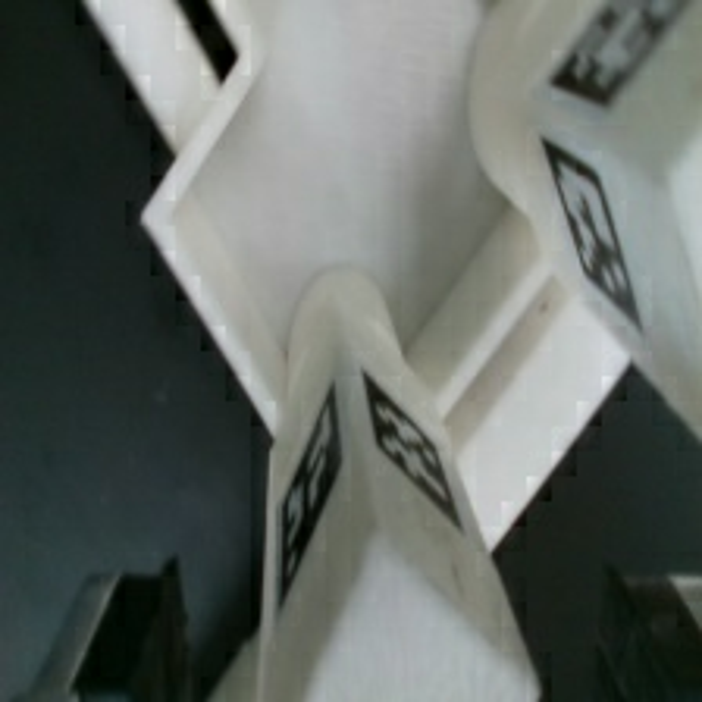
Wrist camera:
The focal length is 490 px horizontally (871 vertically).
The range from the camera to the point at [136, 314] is 14.3 centimeters.
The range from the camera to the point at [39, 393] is 14.5 centimeters.
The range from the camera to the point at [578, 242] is 10.0 centimeters.
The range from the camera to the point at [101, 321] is 14.3 centimeters.
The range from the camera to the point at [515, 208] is 14.5 centimeters.
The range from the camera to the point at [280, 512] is 10.4 centimeters.
